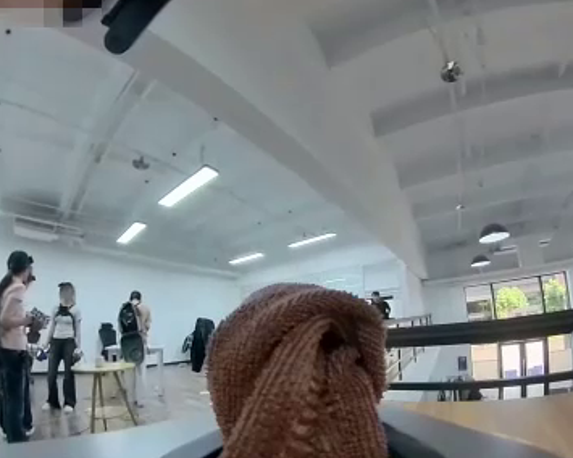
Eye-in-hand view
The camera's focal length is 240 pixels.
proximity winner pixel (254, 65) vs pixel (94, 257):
Pixel (254, 65)
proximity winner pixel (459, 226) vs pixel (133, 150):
Pixel (133, 150)
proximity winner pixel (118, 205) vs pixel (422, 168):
Pixel (422, 168)
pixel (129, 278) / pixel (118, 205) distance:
2.13 meters
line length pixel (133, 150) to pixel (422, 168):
5.10 meters
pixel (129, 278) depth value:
6.05 meters
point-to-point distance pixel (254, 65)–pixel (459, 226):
6.46 meters
